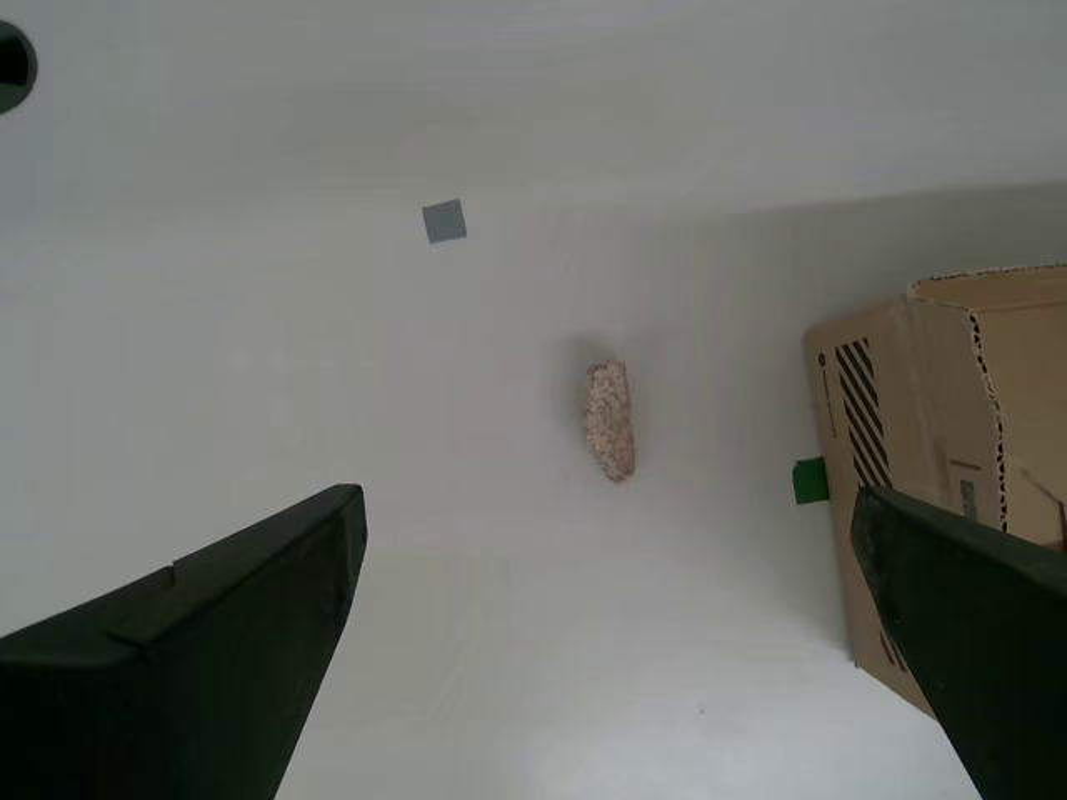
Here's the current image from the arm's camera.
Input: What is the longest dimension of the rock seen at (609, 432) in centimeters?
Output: It measures roughly 6.5 centimetres.
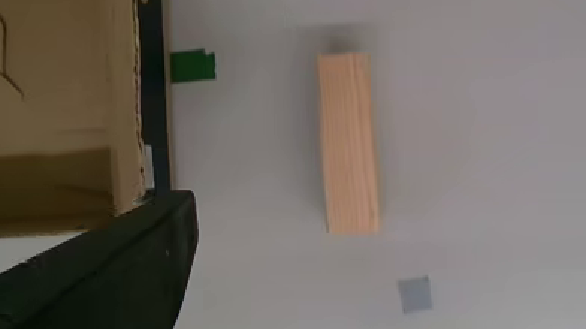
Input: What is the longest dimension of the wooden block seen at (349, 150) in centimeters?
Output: It measures roughly 12.4 centimetres.
